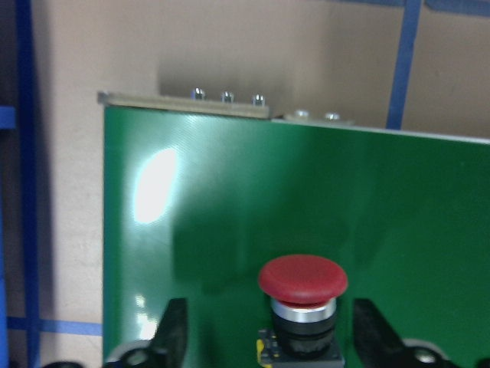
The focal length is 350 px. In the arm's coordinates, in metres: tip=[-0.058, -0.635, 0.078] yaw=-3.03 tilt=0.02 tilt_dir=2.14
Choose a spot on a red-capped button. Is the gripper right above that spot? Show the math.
Red-capped button: pixel (295, 279)
Going straight down, the gripper lands at: (273, 308)
Error right in the image ≈ 0.010 m
Error up in the image ≈ 0.014 m
Image right, in the arm's axes = (cos(yaw), sin(yaw)) = (cos(-3.03), sin(-3.03)) = (-0.994, -0.111)
Image up, in the arm's axes = (-sin(yaw), cos(yaw)) = (0.111, -0.994)
Move = error right × image right + error up × image up = 0.010 × (-0.994, -0.111) + 0.014 × (0.111, -0.994) = (-0.008, -0.015) m
New position = tip + move = (-0.058, -0.635) + (-0.008, -0.015) = (-0.066, -0.650) m
Length of the move = √((-0.008)² + (-0.015)²) = 0.017 m
Lined up (within 0.02 m)? 0.017 < 0.02, so yes
